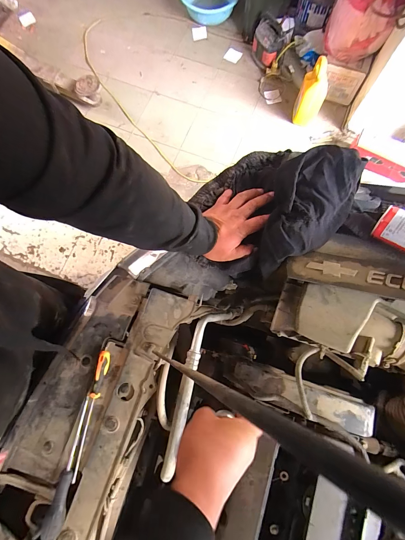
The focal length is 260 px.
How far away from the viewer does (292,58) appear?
152.3cm

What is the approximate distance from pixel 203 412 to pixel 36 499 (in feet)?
1.311

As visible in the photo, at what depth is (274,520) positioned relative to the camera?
19.39 inches

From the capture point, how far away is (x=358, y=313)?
46.2 cm

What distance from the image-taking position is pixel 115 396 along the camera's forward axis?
509 millimetres

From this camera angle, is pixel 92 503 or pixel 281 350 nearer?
pixel 92 503

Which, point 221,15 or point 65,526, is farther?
point 221,15

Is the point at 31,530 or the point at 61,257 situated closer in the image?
the point at 31,530

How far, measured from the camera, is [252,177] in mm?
559

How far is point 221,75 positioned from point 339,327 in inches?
66.06

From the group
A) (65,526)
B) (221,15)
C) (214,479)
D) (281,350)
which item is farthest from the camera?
(221,15)

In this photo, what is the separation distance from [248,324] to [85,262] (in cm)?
95.7

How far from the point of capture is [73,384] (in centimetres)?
51.4

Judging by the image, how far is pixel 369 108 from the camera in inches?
51.86

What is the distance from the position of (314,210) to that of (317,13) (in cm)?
161.5

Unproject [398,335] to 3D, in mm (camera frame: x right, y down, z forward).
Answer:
(344, 115, 458)

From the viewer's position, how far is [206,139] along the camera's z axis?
1466mm

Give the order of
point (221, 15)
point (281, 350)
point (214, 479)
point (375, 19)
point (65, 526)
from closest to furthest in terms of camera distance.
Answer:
point (214, 479)
point (65, 526)
point (281, 350)
point (375, 19)
point (221, 15)

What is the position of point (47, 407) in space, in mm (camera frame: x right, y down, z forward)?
(-294, 262, 510)

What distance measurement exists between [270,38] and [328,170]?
1447 millimetres

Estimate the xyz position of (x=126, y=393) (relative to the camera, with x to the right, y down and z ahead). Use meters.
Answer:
(-0.144, 0.235, 0.509)

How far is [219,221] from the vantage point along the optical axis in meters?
0.529

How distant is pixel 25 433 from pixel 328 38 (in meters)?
1.973
